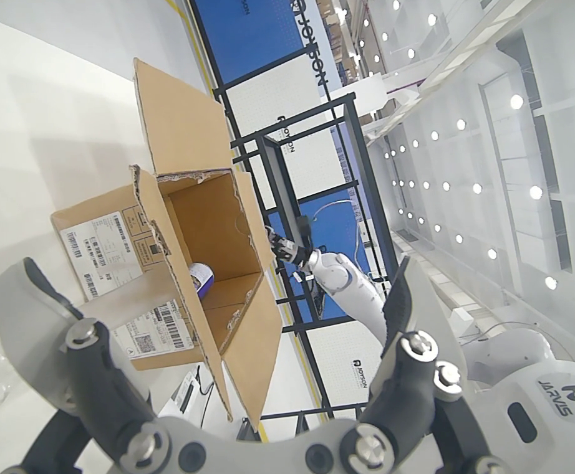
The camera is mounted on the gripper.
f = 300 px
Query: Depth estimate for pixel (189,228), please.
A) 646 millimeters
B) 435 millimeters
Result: A)
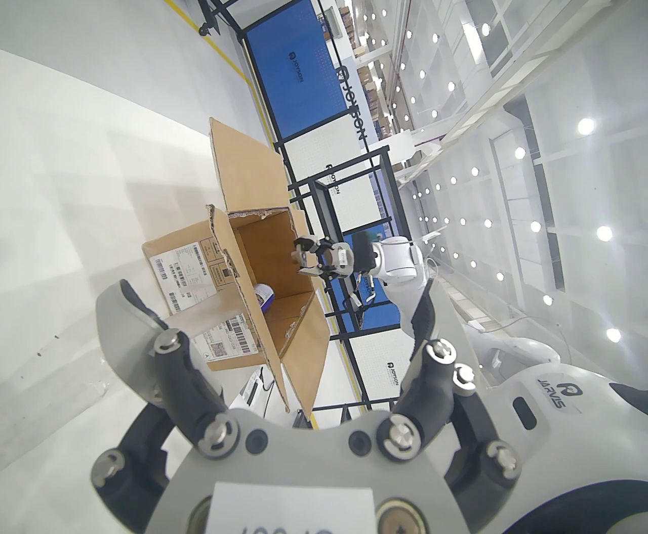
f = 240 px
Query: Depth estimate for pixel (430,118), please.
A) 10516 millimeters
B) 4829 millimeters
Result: B)
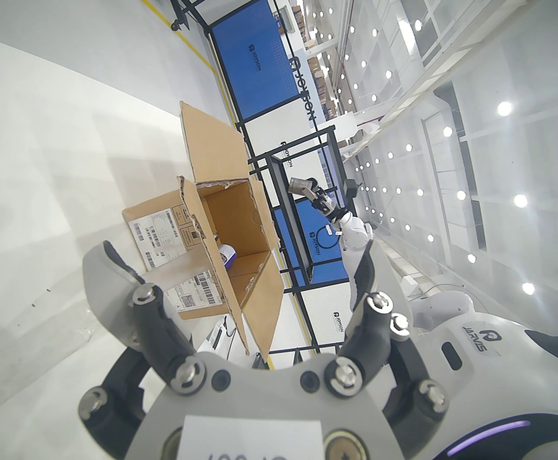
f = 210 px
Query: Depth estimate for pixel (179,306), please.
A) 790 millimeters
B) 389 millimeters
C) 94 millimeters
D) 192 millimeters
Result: B)
